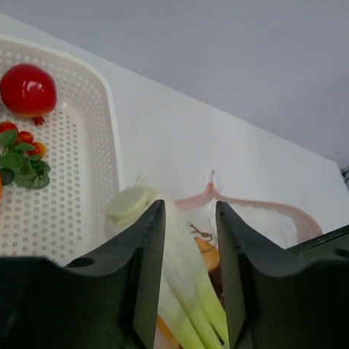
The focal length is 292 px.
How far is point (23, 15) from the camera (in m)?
0.564
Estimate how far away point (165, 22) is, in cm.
58.3
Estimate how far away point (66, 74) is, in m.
0.472
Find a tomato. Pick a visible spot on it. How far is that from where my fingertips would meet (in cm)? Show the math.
Where the fingertips would meet: pixel (193, 210), depth ~ 14.9 cm
Tomato: pixel (28, 90), depth ~ 41.0 cm
Ahead = object depth - fingertip depth = 41.0 - 14.9 = 26.1 cm
Right of the fingertips ~ -23.8 cm
Down from the fingertips ~ -13.6 cm
Total distance = sqrt(ahead**2 + right**2 + down**2) = sqrt(26.1**2 + (-23.8)**2 + (-13.6)**2) = 37.8 cm
